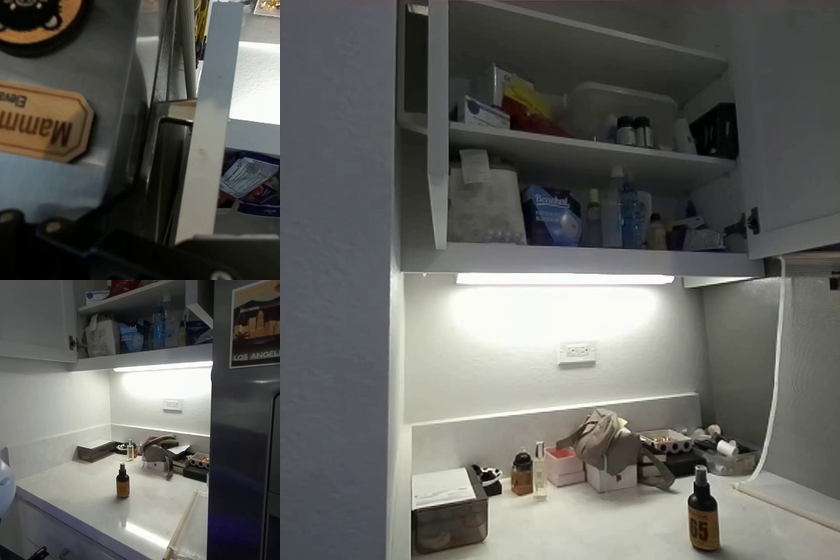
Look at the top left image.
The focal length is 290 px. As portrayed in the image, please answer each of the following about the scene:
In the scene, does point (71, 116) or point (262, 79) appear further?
point (262, 79)

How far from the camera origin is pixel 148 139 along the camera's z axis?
0.605 ft

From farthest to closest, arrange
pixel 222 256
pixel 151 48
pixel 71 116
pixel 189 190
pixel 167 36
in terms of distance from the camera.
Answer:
pixel 167 36 → pixel 151 48 → pixel 189 190 → pixel 71 116 → pixel 222 256

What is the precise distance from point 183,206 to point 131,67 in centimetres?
7.5

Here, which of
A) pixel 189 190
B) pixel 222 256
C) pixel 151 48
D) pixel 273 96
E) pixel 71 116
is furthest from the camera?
pixel 273 96

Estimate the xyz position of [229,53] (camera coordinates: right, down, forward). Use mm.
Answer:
(51, -49, 162)

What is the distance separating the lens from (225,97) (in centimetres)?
15.6

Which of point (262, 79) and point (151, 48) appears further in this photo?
point (262, 79)

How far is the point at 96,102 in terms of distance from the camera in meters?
0.132

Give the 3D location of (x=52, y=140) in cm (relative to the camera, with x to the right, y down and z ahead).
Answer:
(-3.7, 0.0, 12.3)

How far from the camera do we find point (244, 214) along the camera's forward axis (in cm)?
65.2

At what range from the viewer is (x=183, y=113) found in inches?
7.20

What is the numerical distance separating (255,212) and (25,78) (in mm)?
617

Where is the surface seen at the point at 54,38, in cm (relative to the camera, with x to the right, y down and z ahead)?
(-4.0, -4.7, 13.4)

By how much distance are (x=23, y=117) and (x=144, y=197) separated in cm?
8.5

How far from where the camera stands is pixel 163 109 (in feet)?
0.618

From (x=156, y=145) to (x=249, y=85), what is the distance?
766 millimetres

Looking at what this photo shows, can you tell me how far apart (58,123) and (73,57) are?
35 mm

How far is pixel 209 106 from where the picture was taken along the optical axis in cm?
15.7

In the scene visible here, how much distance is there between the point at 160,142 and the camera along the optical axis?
194 mm

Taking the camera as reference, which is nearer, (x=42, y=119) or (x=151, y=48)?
(x=42, y=119)

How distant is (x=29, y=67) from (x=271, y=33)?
0.906 metres

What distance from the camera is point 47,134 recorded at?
124mm
